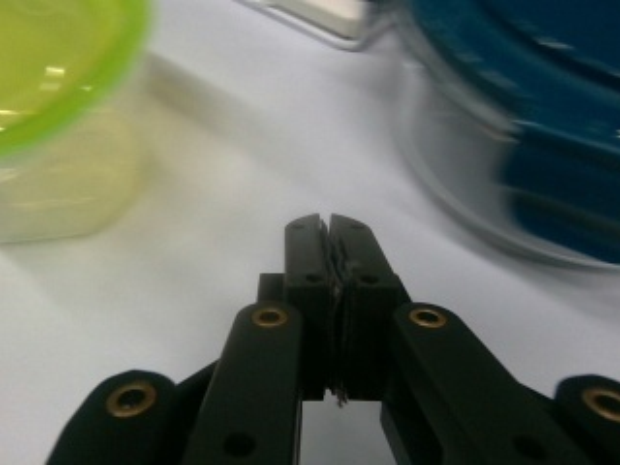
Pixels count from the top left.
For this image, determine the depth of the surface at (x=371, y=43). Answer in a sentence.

The camera sees the surface at (x=371, y=43) at a depth of 21.1 centimetres.

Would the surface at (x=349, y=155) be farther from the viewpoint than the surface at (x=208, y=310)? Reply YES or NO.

YES

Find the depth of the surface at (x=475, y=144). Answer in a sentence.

The range from the camera to the surface at (x=475, y=144) is 18.0 centimetres.

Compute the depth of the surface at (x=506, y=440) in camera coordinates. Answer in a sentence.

The picture puts the surface at (x=506, y=440) at a depth of 4.9 centimetres.

